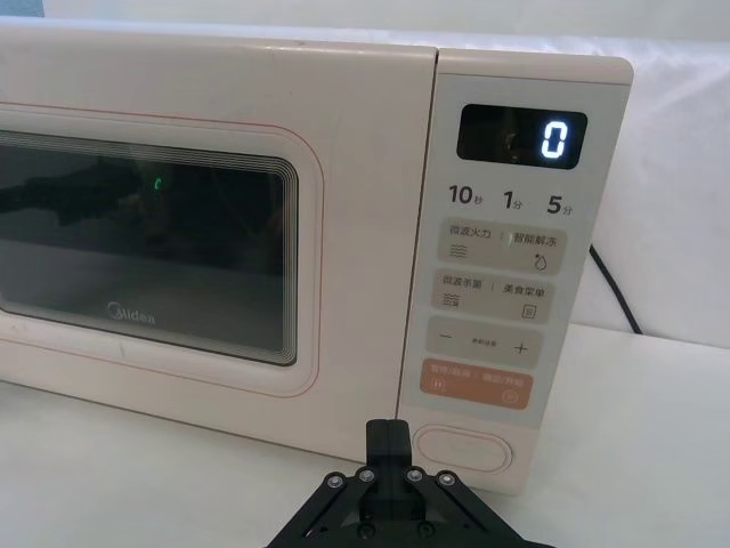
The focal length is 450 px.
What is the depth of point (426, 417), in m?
0.255
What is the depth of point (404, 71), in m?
0.193
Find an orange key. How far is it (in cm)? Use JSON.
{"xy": [479, 383], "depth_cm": 23.9}
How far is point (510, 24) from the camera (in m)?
0.484
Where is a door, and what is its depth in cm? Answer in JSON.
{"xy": [172, 228], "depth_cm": 25.3}
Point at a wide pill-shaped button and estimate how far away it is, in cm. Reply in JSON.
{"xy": [462, 449], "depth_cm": 25.7}
